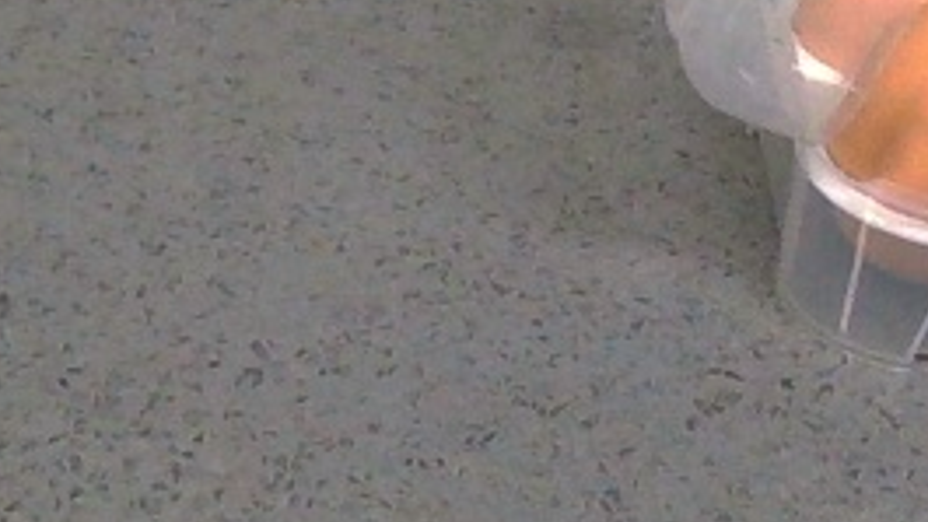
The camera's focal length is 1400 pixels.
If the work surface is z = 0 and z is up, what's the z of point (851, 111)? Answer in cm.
It's 4.3cm up.
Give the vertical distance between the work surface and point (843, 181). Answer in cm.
It's 3.4cm up.
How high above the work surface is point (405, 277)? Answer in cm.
Its height is 0.0cm.
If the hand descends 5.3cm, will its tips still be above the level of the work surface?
Yes
